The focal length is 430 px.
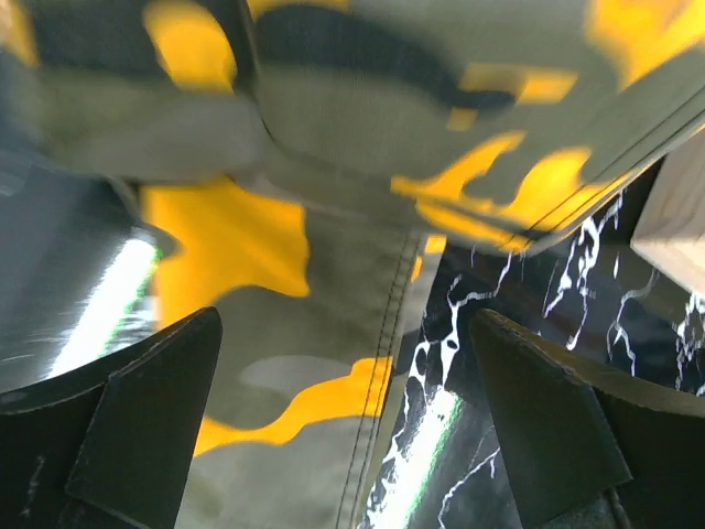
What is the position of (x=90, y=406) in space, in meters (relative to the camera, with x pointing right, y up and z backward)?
(-0.048, -0.025, -0.077)

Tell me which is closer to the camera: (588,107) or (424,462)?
(588,107)

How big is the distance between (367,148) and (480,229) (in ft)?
0.18

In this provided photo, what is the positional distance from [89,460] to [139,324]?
122mm

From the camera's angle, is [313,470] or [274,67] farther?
[313,470]

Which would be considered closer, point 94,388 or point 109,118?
point 94,388

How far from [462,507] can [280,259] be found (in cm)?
16.5

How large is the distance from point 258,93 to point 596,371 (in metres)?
0.12

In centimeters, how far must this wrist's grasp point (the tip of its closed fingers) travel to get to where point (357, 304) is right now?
5.6

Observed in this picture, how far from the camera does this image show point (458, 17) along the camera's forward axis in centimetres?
10.4

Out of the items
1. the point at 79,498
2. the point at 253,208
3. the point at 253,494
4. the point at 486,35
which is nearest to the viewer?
the point at 79,498

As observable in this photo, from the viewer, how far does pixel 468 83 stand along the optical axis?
11.7cm

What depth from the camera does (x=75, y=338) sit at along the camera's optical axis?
18.1 cm

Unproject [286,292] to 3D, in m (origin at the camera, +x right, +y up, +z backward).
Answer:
(-0.030, -0.011, -0.190)

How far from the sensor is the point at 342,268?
208mm

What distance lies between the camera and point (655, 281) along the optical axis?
10.82 inches

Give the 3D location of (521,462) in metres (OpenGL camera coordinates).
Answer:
(0.044, -0.051, -0.112)

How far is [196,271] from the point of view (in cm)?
17.4

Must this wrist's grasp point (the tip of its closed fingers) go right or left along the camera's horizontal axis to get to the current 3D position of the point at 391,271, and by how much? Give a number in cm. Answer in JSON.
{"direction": "right", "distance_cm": 2.1}

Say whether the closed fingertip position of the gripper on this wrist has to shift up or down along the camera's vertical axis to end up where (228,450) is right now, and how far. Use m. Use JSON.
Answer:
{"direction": "down", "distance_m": 0.052}

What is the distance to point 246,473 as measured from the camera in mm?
169

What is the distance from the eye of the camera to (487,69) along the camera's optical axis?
114 mm

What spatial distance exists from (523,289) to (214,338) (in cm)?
17.7

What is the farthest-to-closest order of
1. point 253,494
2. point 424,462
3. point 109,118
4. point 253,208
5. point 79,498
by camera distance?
point 424,462 > point 253,208 > point 253,494 > point 109,118 > point 79,498

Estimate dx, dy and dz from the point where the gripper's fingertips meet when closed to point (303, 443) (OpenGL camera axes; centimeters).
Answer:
(-1.9, -5.3, -2.8)

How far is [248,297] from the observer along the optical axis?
7.08 inches

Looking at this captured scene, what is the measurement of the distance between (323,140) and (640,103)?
9.2cm
